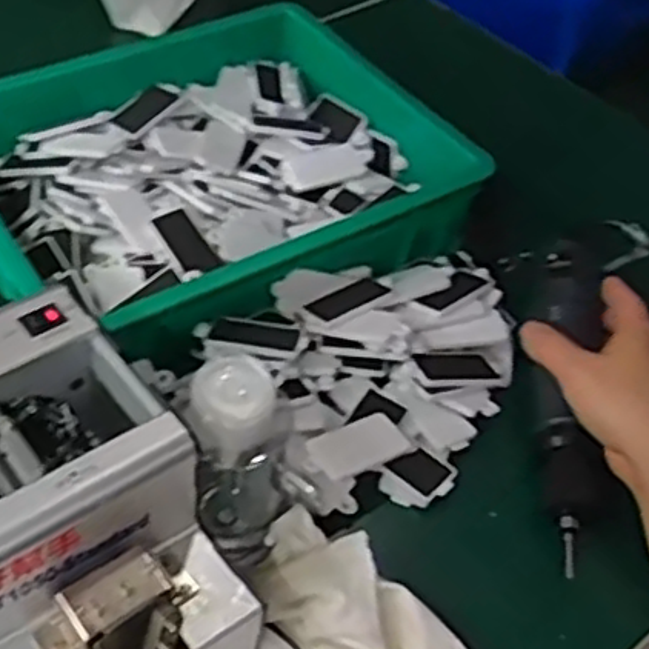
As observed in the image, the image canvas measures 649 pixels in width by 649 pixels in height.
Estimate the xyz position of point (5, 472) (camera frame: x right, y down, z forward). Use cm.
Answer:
(-14.8, 6.9, 41.3)

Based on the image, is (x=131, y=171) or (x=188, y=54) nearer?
(x=131, y=171)

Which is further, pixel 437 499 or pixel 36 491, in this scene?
pixel 437 499

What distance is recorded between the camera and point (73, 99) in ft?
2.290

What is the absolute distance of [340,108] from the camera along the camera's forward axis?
0.758 meters

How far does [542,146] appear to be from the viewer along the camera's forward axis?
3.297ft

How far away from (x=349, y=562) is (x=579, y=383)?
18.3 centimetres

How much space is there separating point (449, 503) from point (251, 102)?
14.71 inches

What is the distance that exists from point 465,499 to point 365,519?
0.201 feet

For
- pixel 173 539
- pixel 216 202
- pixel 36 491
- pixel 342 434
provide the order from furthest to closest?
pixel 216 202
pixel 342 434
pixel 173 539
pixel 36 491

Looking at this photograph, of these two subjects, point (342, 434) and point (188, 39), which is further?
point (188, 39)

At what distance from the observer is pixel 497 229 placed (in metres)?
0.828

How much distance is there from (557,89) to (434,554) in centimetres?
55.0

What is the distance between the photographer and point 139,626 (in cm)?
39.8

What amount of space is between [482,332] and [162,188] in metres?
0.250

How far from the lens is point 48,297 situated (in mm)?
443

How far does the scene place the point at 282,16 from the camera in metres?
0.773

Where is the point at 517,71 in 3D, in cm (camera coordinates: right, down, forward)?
(19.1, -25.1, 95.3)

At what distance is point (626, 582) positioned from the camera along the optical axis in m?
0.530

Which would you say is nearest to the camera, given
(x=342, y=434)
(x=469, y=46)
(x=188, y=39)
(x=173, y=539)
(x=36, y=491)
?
(x=36, y=491)

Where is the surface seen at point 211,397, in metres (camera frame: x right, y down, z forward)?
(-0.053, 0.034, 0.429)

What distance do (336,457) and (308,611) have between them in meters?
0.097

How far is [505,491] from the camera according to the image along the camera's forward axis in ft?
1.849
